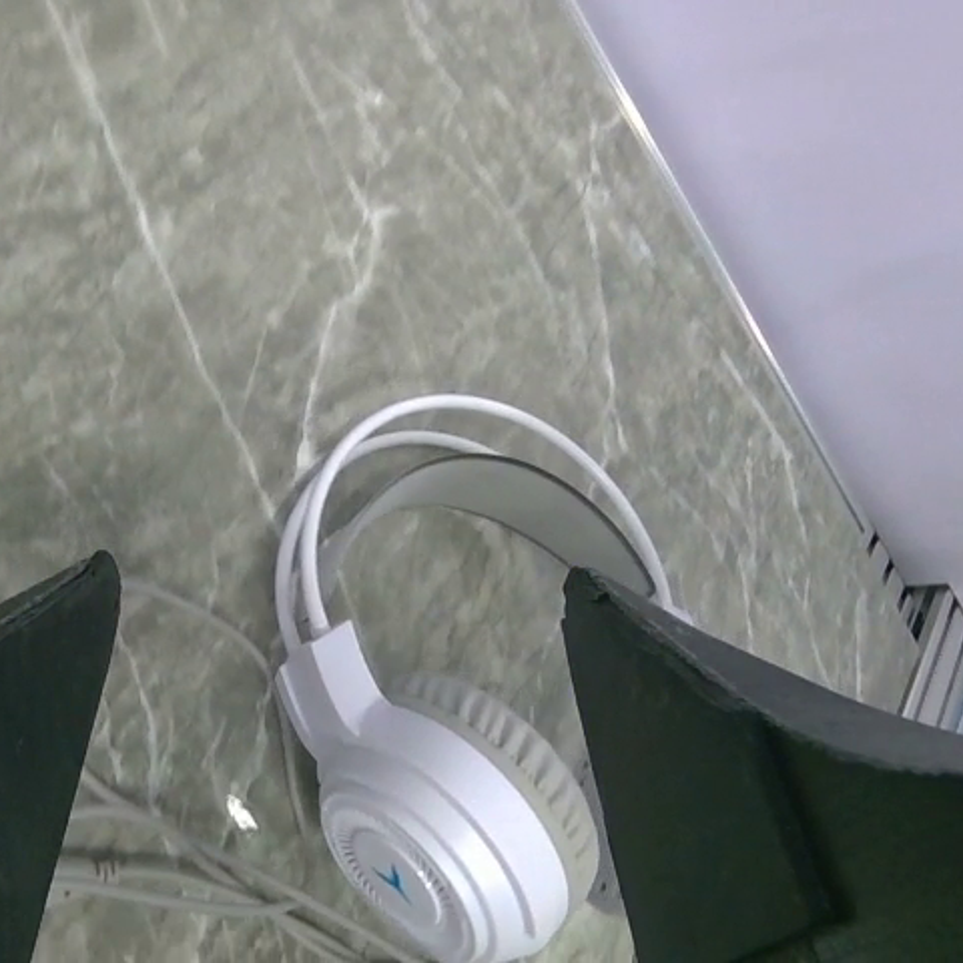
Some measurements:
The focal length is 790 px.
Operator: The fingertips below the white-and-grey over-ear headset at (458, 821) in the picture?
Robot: no
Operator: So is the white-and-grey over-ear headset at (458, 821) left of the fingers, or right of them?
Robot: right
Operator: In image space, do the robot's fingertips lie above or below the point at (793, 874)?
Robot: above
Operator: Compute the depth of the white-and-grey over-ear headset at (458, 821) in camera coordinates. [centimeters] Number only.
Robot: 24.2
